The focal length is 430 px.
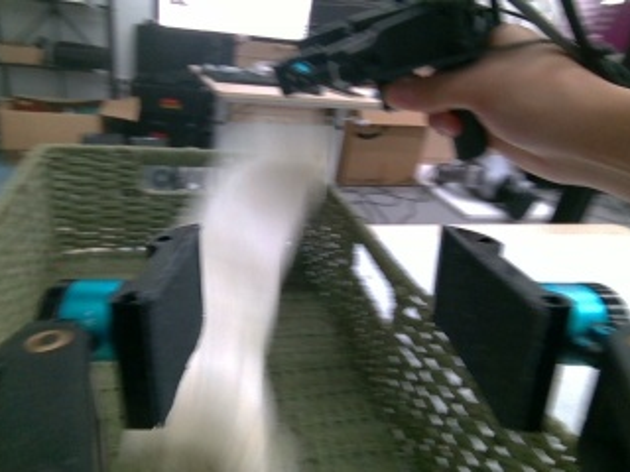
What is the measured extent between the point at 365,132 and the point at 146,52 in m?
1.571

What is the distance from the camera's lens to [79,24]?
2714 mm

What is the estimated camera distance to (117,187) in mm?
408

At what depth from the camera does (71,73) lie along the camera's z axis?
2804 millimetres

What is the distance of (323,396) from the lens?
31.8 cm

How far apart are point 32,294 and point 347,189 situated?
95.88 inches

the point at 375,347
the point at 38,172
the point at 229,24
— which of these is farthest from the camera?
the point at 229,24

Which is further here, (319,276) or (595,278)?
(595,278)

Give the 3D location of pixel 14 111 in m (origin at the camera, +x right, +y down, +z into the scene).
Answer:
(-1.619, -0.676, 2.158)

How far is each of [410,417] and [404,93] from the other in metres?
0.201

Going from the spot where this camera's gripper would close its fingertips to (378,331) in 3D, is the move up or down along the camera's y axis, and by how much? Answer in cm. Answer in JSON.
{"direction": "down", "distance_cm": 5.8}

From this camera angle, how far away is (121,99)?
8.834ft

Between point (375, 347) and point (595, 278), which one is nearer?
point (375, 347)

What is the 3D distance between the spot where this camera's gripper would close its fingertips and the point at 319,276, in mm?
307

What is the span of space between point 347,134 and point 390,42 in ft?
7.745

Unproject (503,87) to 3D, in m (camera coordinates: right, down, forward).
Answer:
(0.098, -0.078, 0.233)

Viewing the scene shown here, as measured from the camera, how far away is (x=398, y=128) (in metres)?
2.659

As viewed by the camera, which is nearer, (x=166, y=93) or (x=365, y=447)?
(x=365, y=447)

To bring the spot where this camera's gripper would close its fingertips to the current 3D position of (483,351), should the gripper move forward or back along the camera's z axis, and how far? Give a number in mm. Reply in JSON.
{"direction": "back", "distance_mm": 26}

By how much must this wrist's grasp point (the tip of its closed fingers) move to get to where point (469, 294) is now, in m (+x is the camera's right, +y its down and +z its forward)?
(0.033, 0.005, -0.021)

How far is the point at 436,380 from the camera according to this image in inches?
9.41

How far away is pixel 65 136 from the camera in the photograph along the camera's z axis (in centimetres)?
228.0

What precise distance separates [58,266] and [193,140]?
262.0cm

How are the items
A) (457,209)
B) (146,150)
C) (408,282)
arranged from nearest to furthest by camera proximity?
(408,282)
(146,150)
(457,209)

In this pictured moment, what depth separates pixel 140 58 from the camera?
2792 millimetres

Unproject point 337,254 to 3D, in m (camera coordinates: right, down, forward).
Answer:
(0.018, 0.016, 0.370)

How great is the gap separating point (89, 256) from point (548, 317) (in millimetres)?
444
